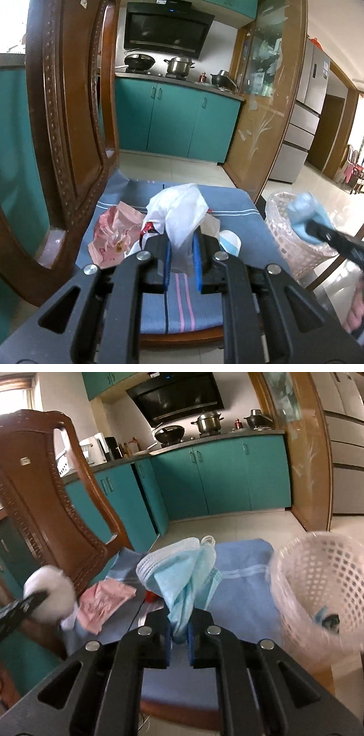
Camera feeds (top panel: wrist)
* **real distance the blue-clothed seat located at 179,305 to the spot at 213,197:** 31.1cm
* **the spot at 213,197 depth estimate:** 46.8cm
* **camera depth of the blue-clothed seat located at 179,305:** 20.5cm
* **the spot at 114,176 or the spot at 87,156 farther away:** The spot at 114,176
* **distance camera to the spot at 133,89:** 133.8cm
* **less depth (the spot at 78,68 vs the spot at 253,98):** The spot at 78,68
* **line length the spot at 133,89 to the spot at 78,68:** 136.0cm
